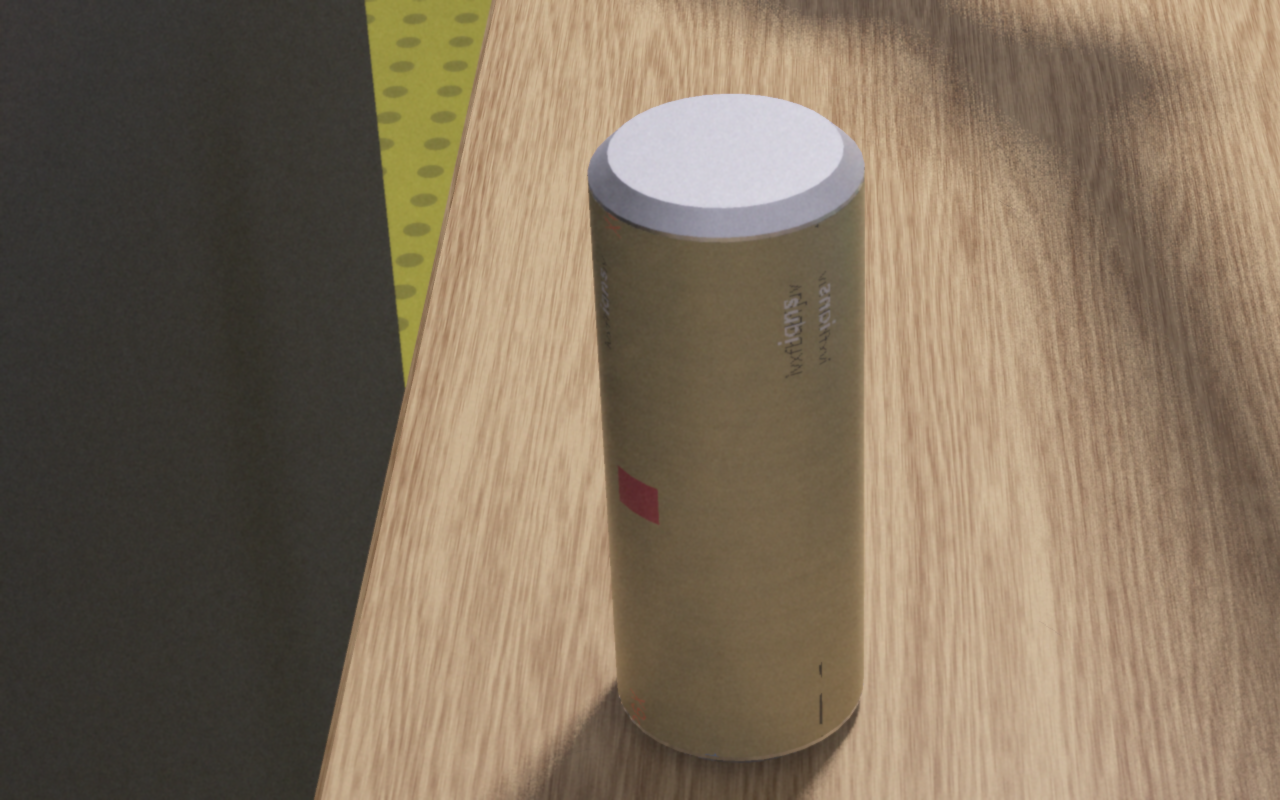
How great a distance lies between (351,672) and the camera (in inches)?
24.99

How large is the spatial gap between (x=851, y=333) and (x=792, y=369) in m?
0.016

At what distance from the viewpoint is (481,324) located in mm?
753

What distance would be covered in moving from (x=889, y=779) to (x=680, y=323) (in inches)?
4.63

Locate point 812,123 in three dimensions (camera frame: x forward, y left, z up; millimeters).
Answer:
(556, -33, 53)

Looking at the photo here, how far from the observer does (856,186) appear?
1.778 ft

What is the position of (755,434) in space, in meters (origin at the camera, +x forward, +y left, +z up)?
(0.553, -0.022, -0.007)

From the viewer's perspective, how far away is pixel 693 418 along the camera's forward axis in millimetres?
552

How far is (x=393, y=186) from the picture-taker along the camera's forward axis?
216.6 centimetres

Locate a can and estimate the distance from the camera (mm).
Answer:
(733,420), 551 mm

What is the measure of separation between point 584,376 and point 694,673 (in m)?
0.157

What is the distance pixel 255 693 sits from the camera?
3.752 ft

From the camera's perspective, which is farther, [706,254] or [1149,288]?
[1149,288]

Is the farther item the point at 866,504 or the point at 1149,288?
the point at 1149,288

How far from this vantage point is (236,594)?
110.8 centimetres

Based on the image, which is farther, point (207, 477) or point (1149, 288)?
point (207, 477)

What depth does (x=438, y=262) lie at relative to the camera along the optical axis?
78.1 cm

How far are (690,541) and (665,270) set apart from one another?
0.062 m
